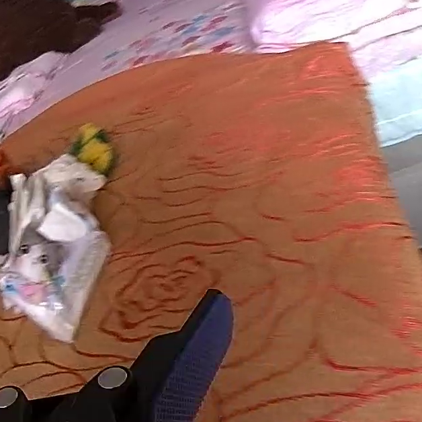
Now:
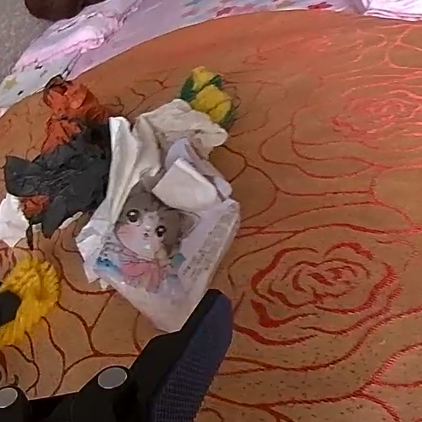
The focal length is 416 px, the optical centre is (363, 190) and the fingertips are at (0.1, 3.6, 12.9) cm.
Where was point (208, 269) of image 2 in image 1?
[85, 287]
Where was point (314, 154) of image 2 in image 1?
[172, 187]
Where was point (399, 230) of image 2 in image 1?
[229, 242]
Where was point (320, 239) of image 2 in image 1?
[169, 256]
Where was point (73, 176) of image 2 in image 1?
out of view
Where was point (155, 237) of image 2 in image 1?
[40, 264]
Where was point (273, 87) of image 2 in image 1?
[149, 133]
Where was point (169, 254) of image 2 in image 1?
[52, 276]
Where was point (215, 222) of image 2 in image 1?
[86, 250]
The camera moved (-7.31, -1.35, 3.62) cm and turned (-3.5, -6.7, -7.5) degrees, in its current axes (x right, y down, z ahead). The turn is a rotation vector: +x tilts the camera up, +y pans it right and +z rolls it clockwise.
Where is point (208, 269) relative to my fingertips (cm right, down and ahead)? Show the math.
Same point in image 1: (85, 287)
Lens distortion: too large to triangulate
Depth by eye ≈ 19.1 cm
Right of the camera ≈ -7.6 cm
Down from the camera ≈ 3.8 cm
Offset = (right, down, depth) - fingertips = (-7.6, 3.8, 19.1) - (0.1, 3.6, 12.9) = (-7.7, 0.2, 6.2) cm
Between the fingers? no
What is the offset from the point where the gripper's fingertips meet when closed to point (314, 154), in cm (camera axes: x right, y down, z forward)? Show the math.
Same point in image 1: (172, 187)
Lens distortion: too large to triangulate
Depth by eye ≈ 25.9 cm
Right of the camera = (x - centre x) · depth / focal length = (314 - 363) · 25.9 / 416 = -3.1 cm
Down from the camera = (y - centre y) · depth / focal length = (154 - 190) · 25.9 / 416 = -2.2 cm
Offset = (right, down, depth) - fingertips = (-3.1, -2.2, 25.9) - (0.1, 3.6, 12.9) = (-3.2, -5.8, 13.0) cm
Between the fingers? no
